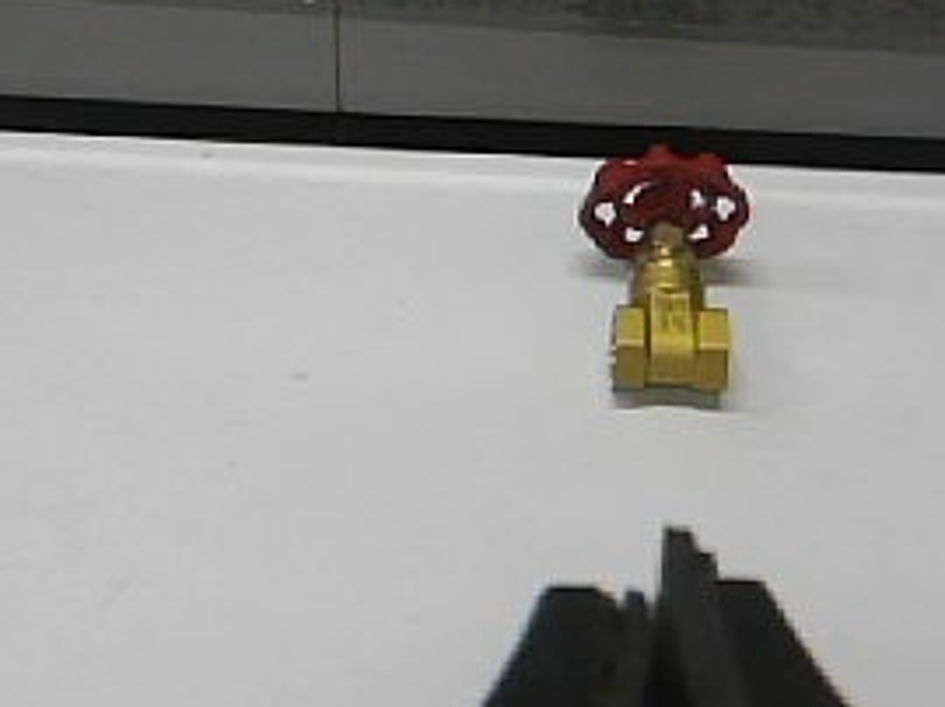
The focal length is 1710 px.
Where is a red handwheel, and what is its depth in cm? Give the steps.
Location: (649, 187)
Endpoints: (586, 201), (747, 201)
Size in the image = 747 - 586 = 161 px
True size ≈ 5.1 cm
Distance from the camera = focal length × true size / size in the image = 1710 × 5.1 / 161 = 54.2 cm
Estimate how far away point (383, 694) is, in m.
0.414
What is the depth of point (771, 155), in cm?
60.9
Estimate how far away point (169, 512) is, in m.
0.454
